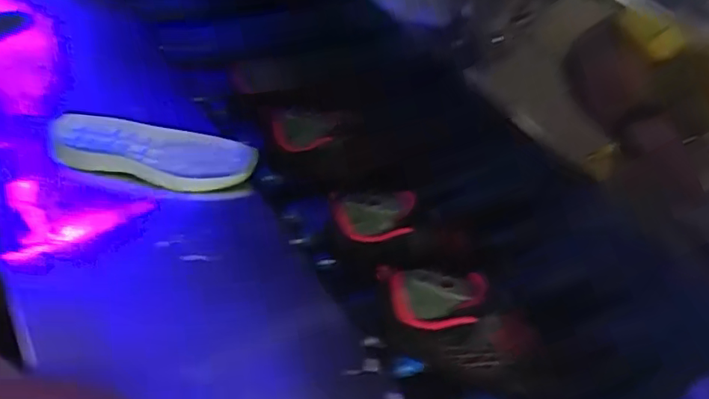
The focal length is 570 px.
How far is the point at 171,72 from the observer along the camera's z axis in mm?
907

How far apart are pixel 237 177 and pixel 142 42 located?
42.3cm

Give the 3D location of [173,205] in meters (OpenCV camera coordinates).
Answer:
(-0.202, 0.007, 0.632)

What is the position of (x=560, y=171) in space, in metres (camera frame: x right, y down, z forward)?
(0.215, -0.029, 0.594)

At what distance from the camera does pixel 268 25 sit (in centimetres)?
100.8

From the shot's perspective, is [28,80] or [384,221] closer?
[384,221]

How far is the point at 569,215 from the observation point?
600 millimetres

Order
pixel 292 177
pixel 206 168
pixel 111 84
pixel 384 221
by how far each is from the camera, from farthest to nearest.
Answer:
pixel 111 84 > pixel 292 177 > pixel 206 168 > pixel 384 221

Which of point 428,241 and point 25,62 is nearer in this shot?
point 428,241

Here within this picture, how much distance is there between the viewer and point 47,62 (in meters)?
0.74

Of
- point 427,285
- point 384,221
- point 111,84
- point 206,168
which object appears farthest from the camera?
point 111,84

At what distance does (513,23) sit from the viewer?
1053 mm

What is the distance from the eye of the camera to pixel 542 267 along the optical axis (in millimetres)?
605

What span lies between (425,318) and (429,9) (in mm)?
538

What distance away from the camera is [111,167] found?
0.59 m

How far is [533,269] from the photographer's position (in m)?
0.60

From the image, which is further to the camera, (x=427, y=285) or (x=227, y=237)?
(x=227, y=237)

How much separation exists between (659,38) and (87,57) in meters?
0.82

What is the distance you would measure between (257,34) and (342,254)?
1.900ft

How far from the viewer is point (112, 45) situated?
90.3 cm

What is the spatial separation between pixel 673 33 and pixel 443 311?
0.41 m

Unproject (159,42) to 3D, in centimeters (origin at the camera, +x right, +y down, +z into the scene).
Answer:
(-30.2, -24.3, 88.1)

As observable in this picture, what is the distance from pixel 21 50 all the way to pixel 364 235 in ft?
1.75
